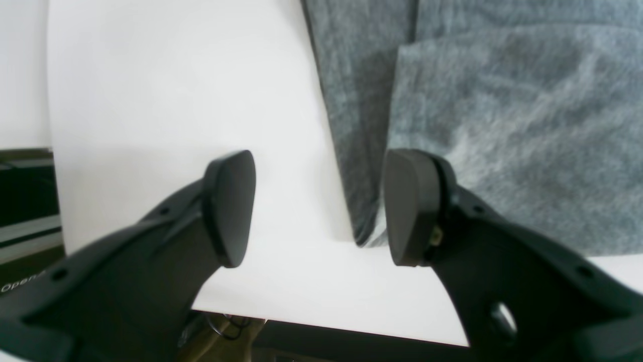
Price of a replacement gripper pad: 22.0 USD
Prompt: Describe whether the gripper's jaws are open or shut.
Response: Open

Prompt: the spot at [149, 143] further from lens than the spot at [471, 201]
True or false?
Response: true

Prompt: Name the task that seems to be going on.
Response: Handling or folding cloth

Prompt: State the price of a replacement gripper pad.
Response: 22.0 USD

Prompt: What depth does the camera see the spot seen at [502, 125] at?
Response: 6.3 inches, roughly.

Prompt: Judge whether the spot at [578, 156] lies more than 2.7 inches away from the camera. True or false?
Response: true

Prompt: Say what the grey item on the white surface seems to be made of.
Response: It seems to be made of soft woven or knitted fabric.

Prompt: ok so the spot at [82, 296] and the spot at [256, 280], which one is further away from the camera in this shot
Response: The spot at [256, 280] lies farther out.

